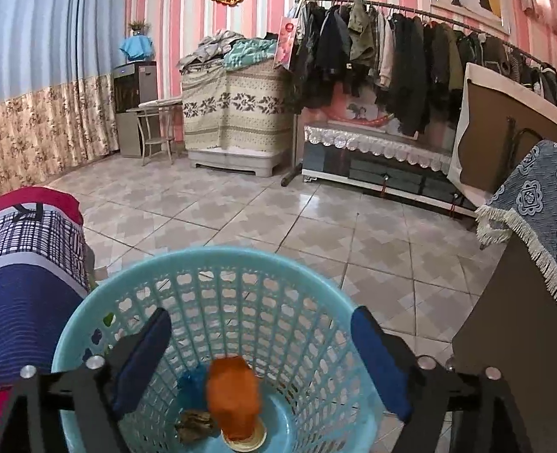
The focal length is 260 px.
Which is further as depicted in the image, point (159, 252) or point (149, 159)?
point (149, 159)

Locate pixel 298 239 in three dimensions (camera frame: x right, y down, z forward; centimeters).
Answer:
(9.4, 5.7, 120.2)

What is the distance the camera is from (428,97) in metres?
1.219

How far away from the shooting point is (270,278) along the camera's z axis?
0.256 m

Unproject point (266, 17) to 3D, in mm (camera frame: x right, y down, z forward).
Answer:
(-63, -1715, 1652)

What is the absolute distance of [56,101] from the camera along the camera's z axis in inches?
63.08

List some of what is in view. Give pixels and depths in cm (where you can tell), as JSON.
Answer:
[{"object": "blue basket", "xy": [97, 341], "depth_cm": 17.8}, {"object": "orange cup", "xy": [234, 396]}, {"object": "tiled floor", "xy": [301, 230], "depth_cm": 127.2}, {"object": "blue wrapper", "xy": [191, 383], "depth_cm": 28.7}]

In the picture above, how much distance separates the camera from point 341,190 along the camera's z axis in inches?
68.83

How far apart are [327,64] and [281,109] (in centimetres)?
50.2

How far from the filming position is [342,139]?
161.7cm

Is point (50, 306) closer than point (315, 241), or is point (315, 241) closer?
point (50, 306)

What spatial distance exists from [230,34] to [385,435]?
235.8 cm

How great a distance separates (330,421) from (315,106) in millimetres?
1717

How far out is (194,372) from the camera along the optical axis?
0.982 feet

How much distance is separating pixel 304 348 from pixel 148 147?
2659 mm

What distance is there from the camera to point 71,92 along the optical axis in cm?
170.7

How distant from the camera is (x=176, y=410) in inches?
11.11

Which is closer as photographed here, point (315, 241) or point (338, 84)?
point (315, 241)
